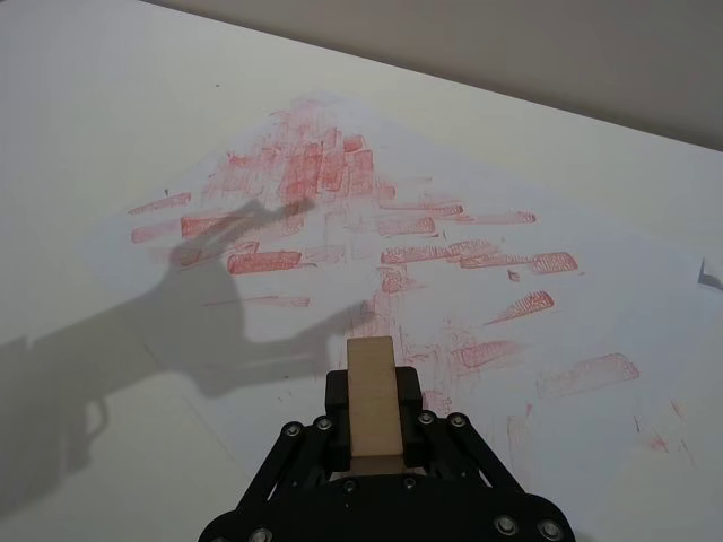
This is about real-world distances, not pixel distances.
Measured point to point, the point at (x=172, y=226) and the point at (x=268, y=164) are 66 millimetres apart.
Between the point at (x=103, y=473) and the point at (x=268, y=164), the greater distance from the camera belongs to the point at (x=268, y=164).
Checking the point at (x=397, y=518) against the point at (x=172, y=226), the one with less depth is the point at (x=397, y=518).
The distance from the camera to the point at (x=348, y=271) is 216 millimetres.
The point at (x=432, y=271) appears at a camera distance of 210 millimetres.
The depth of the point at (x=364, y=252) is 221 millimetres.
